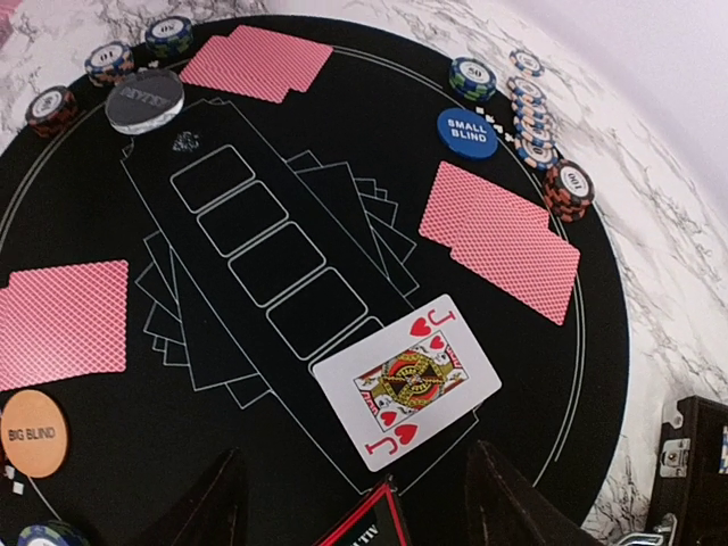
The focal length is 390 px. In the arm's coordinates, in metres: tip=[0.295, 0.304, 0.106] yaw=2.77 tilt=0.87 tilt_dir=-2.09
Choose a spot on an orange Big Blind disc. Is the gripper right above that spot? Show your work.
Orange Big Blind disc: at (34, 431)
Going straight down, the gripper lands at: (325, 450)
Gap right in the picture ≈ -0.160 m
Gap up in the picture ≈ -0.008 m (measured in the arm's xy plane; from this camera angle, the point appears above the landing spot)
Picture right, in the arm's axes = (cos(yaw), sin(yaw)) = (cos(2.77), sin(2.77)) = (-0.932, 0.363)
Picture up, in the arm's axes = (-sin(yaw), cos(yaw)) = (-0.363, -0.932)
Move = gap right × picture right + gap up × picture up = -0.160 × (-0.932, 0.363) + (-0.008) × (-0.363, -0.932) = (0.152, -0.051) m
Target = tip + move = (0.295, 0.304) + (0.152, -0.051) = (0.447, 0.253) m
Distance to move = √(0.152² + (-0.051)²) = 0.160 m
Lined up (within 0.02 m)? 0.160 ≥ 0.02, so no
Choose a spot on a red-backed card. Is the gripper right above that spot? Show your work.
Red-backed card: at (64, 313)
Going straight down, the gripper lands at: (325, 450)
Gap right in the picture ≈ -0.151 m
Gap up in the picture ≈ 0.062 m
Picture right, in the arm's axes = (cos(yaw), sin(yaw)) = (cos(2.77), sin(2.77)) = (-0.932, 0.363)
Picture up, in the arm's axes = (-sin(yaw), cos(yaw)) = (-0.363, -0.932)
Move = gap right × picture right + gap up × picture up = -0.151 × (-0.932, 0.363) + 0.062 × (-0.363, -0.932) = (0.118, -0.113) m
Target = tip + move = (0.295, 0.304) + (0.118, -0.113) = (0.413, 0.191) m
Distance to move = √(0.118² + (-0.113)²) = 0.163 m
Lined up (within 0.02 m)? 0.163 ≥ 0.02, so no
